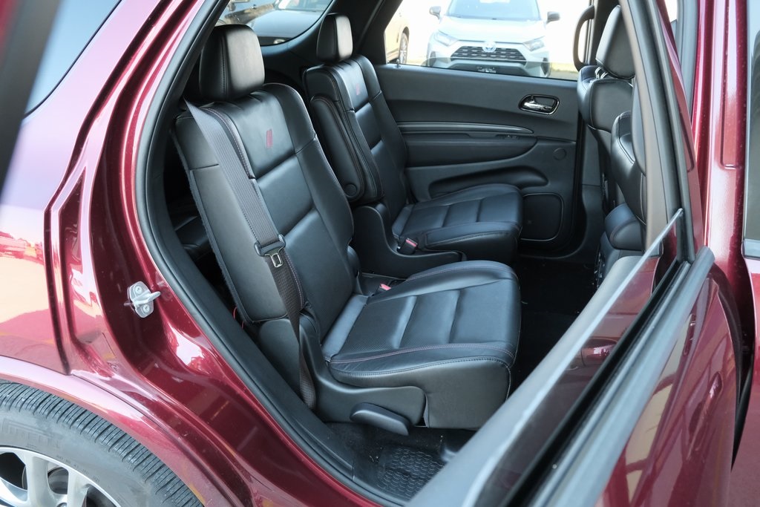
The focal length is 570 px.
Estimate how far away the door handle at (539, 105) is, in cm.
227.6
